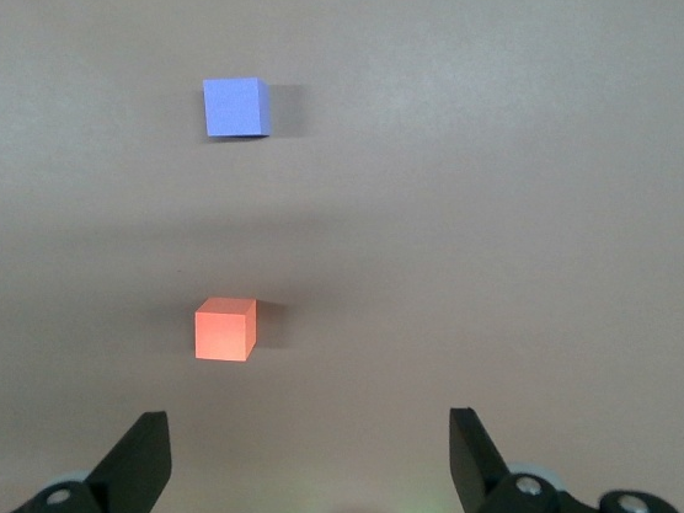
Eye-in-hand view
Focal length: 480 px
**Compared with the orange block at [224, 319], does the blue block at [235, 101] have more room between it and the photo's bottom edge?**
Yes

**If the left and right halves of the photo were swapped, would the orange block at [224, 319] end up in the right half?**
Yes

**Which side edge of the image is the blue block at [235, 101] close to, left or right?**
Left

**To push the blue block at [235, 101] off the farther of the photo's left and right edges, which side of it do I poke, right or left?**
Left

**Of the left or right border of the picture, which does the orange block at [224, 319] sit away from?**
Right

